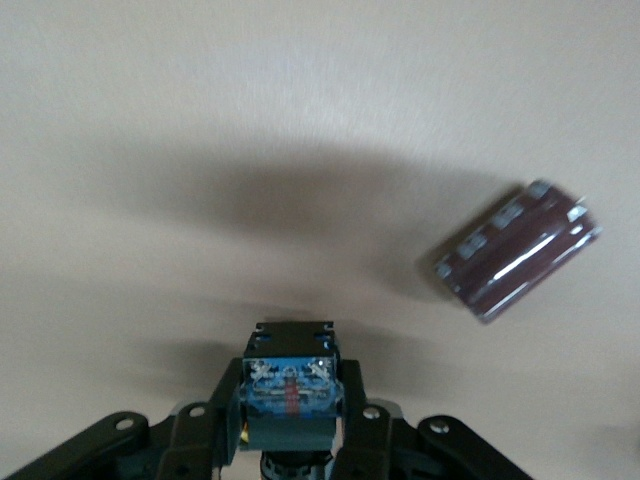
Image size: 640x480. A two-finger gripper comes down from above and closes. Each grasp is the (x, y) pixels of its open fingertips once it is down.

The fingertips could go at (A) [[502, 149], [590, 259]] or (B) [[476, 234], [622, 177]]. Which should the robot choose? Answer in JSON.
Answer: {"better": "A", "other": "finger_hits_object"}

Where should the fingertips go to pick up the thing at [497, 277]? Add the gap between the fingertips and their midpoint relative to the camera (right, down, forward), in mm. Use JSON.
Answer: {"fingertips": [[447, 171], [545, 312]], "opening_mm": 73, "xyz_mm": [70, 2, 152]}

